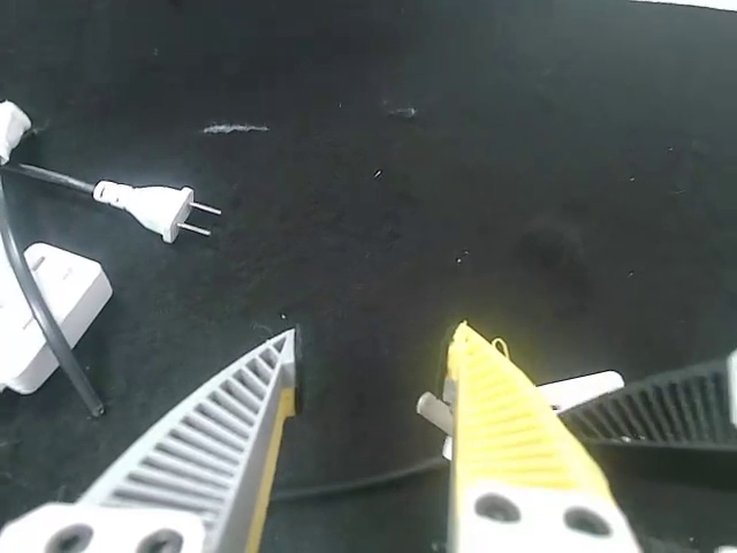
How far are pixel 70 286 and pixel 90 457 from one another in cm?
5.9

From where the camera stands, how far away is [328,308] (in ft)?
0.721

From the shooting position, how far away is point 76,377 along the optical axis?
6.95 inches

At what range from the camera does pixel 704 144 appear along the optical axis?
0.327 m

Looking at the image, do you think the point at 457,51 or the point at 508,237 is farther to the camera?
the point at 457,51

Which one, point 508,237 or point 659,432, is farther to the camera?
point 508,237

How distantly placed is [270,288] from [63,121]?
146 millimetres

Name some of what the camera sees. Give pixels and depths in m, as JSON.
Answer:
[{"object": "loose plug", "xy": [147, 207], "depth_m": 0.225}, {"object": "white outlet socket", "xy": [76, 296], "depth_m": 0.185}]

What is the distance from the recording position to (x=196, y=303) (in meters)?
0.213

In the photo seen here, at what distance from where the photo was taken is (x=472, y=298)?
0.232 meters

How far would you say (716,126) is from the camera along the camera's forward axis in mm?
341

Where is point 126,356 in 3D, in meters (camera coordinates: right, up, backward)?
(-0.085, -0.033, -0.196)

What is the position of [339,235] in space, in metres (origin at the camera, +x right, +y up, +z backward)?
(-0.007, 0.015, -0.245)

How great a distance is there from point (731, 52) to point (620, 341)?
32.0cm

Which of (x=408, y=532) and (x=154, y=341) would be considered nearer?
(x=408, y=532)

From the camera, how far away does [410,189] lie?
27.0cm

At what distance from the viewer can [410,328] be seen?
8.61 inches

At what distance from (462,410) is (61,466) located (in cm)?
14.1
